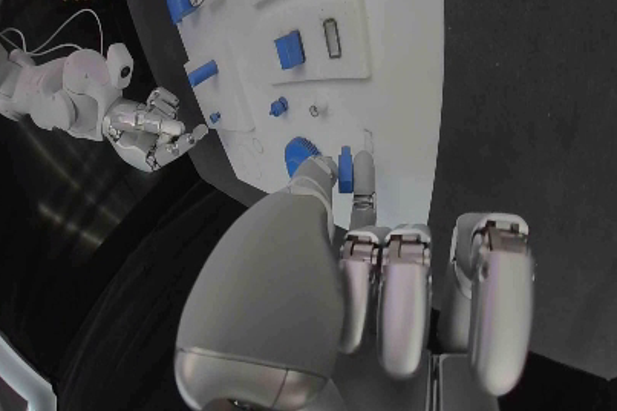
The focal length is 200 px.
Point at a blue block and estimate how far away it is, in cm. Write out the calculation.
Location: (290, 48)
Endpoints: (286, 36), (295, 67)
Apparent size = √((295 - 286)² + (67 - 36)²) = 32 px
Real size ≈ 2.1 cm
Depth = focal length · real size / apparent size = 200 · 2.1 / 32 = 13.1 cm
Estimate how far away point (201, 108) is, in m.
0.322
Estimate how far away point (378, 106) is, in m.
0.152
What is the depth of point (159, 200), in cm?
105.9
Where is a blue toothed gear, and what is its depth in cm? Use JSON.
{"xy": [297, 151], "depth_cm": 22.9}
